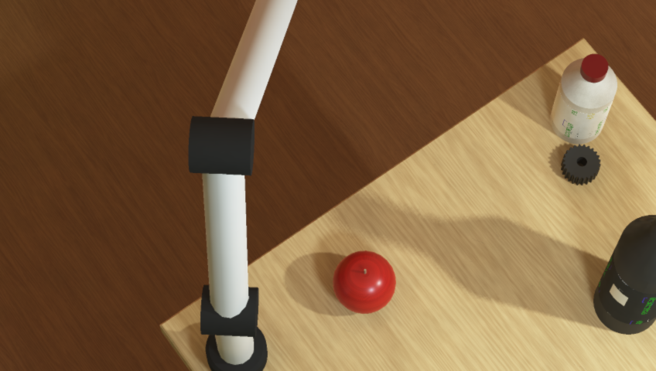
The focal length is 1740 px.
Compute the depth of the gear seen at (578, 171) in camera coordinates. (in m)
2.03 m

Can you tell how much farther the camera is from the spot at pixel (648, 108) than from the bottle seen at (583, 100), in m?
1.03 m

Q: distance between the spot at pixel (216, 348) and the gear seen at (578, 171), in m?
0.47 m

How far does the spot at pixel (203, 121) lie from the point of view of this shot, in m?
1.58 m

